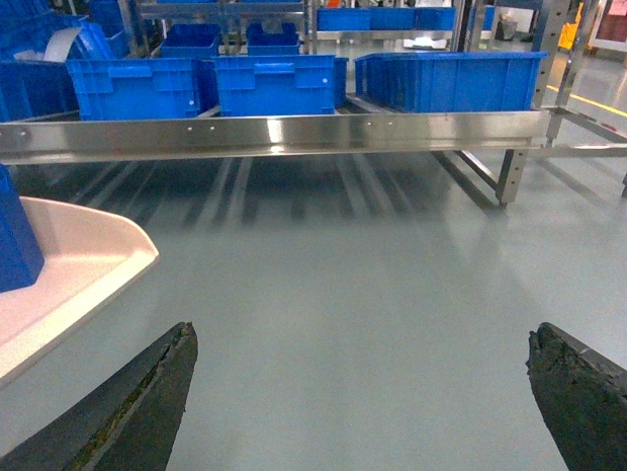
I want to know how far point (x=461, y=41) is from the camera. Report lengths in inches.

67 in

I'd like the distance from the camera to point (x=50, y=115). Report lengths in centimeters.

121 cm

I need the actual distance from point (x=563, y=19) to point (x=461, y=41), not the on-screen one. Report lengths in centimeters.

71 cm

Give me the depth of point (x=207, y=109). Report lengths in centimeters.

129 cm

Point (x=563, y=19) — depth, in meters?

1.05 m

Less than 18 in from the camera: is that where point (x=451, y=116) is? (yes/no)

no

